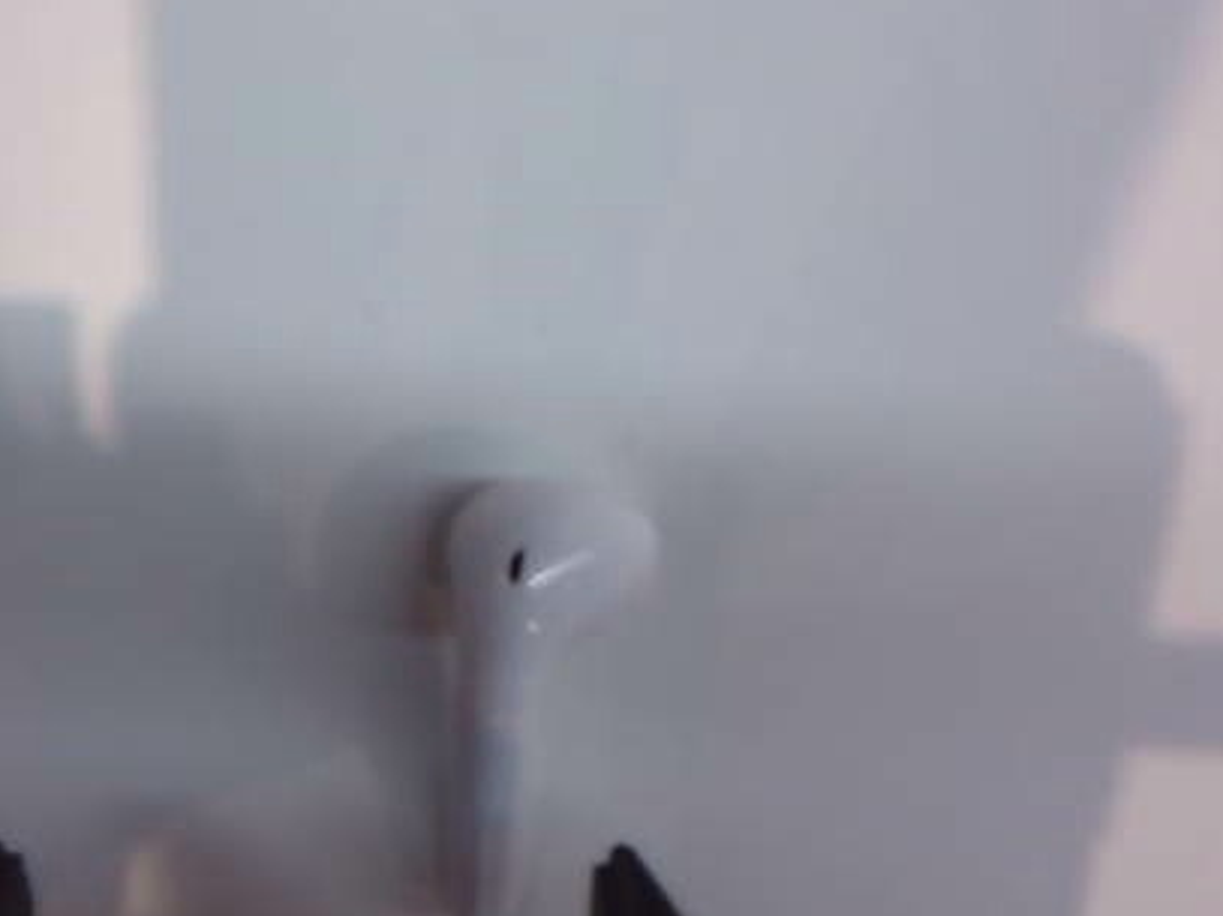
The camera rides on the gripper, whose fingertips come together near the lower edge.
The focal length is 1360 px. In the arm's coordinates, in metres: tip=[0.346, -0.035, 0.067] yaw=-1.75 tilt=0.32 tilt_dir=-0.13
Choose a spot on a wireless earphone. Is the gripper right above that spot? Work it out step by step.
Wireless earphone: at (503, 677)
Spot straight below the gripper: (359, 692)
Offset right in the image ≈ 0.013 m
Offset up in the image ≈ 0.002 m
Image right, in the arm's axes = (cos(yaw), sin(yaw)) = (cos(-1.75), sin(-1.75)) = (-0.178, -0.984)
Image up, in the arm's axes = (-sin(yaw), cos(yaw)) = (0.984, -0.178)
Move = offset right * image right + offset up * image up = 0.013 * (-0.178, -0.984) + 0.002 * (0.984, -0.178) = (0.000, -0.013) m
Goal = tip + move = (0.346, -0.035) + (0.000, -0.013) = (0.346, -0.048) m
Distance to move = sqrt(0.000^2 + (-0.013)^2) = 0.013 m
Lined up (within 0.02 m)? 0.013 < 0.02, so yes
